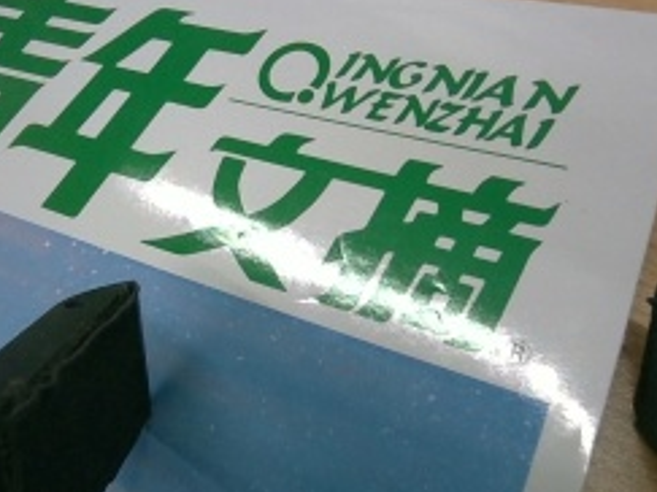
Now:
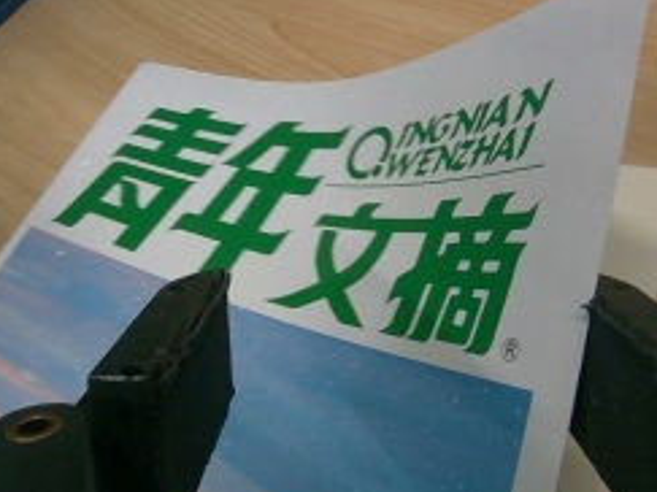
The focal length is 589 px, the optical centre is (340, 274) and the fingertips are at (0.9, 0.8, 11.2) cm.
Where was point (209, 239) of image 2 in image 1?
[62, 158]
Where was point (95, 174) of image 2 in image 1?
out of view
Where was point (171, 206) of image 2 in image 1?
[12, 117]
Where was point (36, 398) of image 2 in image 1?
out of view
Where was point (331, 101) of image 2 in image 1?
out of view
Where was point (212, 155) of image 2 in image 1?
[68, 48]
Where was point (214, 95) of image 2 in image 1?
out of view
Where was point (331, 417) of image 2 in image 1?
[239, 404]
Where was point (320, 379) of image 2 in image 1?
[221, 352]
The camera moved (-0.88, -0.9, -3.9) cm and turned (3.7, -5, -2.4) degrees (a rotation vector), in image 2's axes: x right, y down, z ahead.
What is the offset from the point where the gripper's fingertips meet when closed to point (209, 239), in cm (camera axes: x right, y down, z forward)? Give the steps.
Same point in image 1: (62, 158)
Lens distortion: small
Without the rotation = (62, 158) rotated by (-3.7, 5, 2.4) degrees = (129, 191)
Shift in x = 129 - 209 = -80 px
Pixels from centre = 129 - 340 = -211 px
Depth = (focal length * move right - pixels from centre * move ahead) / shift = (589 * (-0.88) - (-211) * (-3.9)) / (-80) = (-518.32 - 822.9) / (-80) = -1341.22 / (-80) = 16.8 cm
Right of the camera = (x - centre x) * depth / focal length = (209 - 340) * 16.8 / 589 = -3.7 cm
Down from the camera = (y - centre y) * depth / focal length = (239 - 274) * 16.8 / 589 = -1.0 cm
From the fingertips = (right, down, depth) - fingertips = (-3.7, -1.0, 16.8) - (0.9, 0.8, 11.2) = (-4.6, -1.8, 5.6) cm
Between the fingers? no
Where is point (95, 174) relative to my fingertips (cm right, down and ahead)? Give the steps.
Same point in image 1: out of view, so can't triangulate
Depth by eye ~ 19.4 cm
Right of the camera = (x - centre x) * depth / focal length = (95 - 340) * 19.4 / 589 = -8.1 cm
Down from the camera = (y - centre y) * depth / focal length = (174 - 274) * 19.4 / 589 = -3.3 cm
From the fingertips = (right, down, depth) - fingertips = (-8.1, -3.3, 19.4) - (0.9, 0.8, 11.2) = (-9.0, -4.1, 8.2) cm
Between the fingers? no
